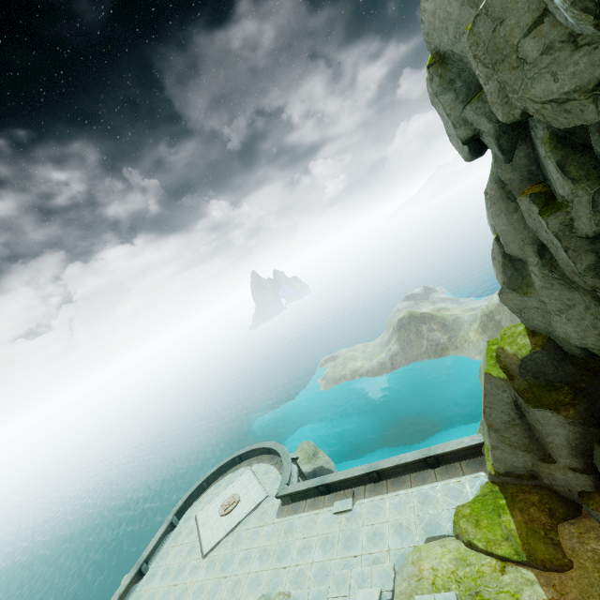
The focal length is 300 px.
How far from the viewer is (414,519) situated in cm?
1545

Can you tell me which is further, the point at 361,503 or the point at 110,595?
the point at 110,595

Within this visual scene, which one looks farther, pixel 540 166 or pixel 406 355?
pixel 406 355

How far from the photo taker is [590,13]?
2.95 metres

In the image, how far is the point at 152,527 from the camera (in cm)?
6006

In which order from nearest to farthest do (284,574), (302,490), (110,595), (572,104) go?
(572,104), (284,574), (302,490), (110,595)

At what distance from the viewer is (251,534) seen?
2048 centimetres

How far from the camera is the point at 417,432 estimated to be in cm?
4366

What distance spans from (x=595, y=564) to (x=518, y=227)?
1168 centimetres

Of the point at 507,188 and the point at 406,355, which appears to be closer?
the point at 507,188

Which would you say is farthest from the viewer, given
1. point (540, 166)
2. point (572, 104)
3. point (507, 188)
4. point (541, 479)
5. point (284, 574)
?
point (284, 574)

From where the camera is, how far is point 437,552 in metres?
13.1

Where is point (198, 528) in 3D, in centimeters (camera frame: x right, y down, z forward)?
(-813, 1825, 2398)

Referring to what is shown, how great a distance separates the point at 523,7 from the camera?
15.3 feet

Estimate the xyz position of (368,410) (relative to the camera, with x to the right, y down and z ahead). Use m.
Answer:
(11.71, 18.72, 50.97)

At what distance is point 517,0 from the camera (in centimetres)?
467

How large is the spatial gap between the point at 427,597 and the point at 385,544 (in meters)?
3.67

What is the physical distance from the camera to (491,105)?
23.5 feet

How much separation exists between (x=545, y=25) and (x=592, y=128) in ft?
7.48

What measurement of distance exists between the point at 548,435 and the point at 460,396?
32375 mm

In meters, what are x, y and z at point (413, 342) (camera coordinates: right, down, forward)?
(19.84, 7.43, 52.25)

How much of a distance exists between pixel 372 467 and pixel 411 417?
30.2 metres

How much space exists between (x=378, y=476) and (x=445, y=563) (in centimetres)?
642
